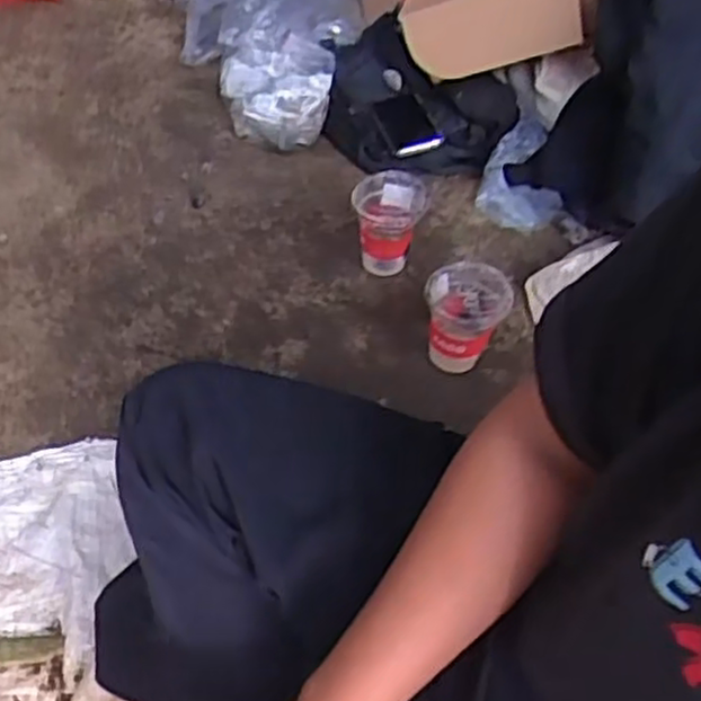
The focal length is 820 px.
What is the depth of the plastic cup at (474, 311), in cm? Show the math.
Edge pixels: (465, 260), (465, 373)
Actual size ~ 13.2 cm
Size in pixels = 373 - 260 = 113 px
Distance from the camera = focal length * actual size / size in pixels = 820 * 13.2 / 113 = 95.8 cm
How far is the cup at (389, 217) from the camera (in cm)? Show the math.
Edge pixels: (391, 170), (390, 276)
Actual size ~ 13.8 cm
Size in pixels = sqrt((391 - 390)**2 + (276 - 170)**2) = 106 px
Distance from the camera = focal length * actual size / size in pixels = 820 * 13.8 / 106 = 106.8 cm
